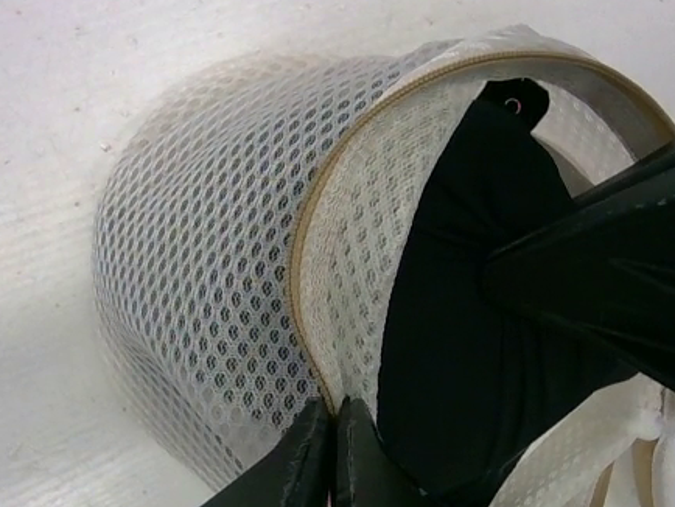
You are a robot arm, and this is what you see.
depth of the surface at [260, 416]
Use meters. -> It's roughly 0.143 m from the lens.
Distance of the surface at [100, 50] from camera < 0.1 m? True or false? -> false
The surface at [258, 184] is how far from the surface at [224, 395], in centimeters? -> Roughly 5.2 cm.
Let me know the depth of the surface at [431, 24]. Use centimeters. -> Around 23.8 cm.
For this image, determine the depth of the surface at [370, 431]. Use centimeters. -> Around 11.4 cm.
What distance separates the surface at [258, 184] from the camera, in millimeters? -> About 147 mm from the camera.
